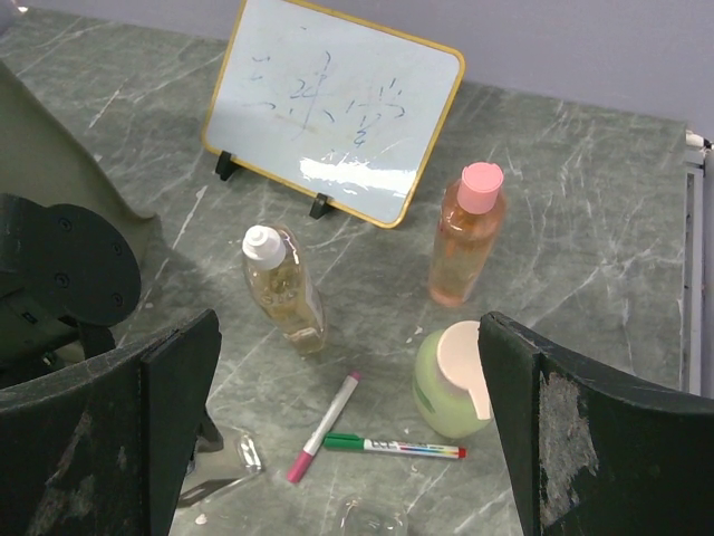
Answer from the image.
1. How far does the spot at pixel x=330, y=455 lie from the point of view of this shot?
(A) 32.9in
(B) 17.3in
B
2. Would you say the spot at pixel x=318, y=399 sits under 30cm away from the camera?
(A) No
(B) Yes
A
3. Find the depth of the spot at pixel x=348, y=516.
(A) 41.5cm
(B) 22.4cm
A
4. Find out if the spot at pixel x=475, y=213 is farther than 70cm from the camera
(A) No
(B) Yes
A
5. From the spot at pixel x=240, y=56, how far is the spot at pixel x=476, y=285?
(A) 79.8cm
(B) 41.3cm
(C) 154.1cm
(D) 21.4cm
B
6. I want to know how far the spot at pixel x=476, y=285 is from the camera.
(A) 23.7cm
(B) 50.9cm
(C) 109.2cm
B
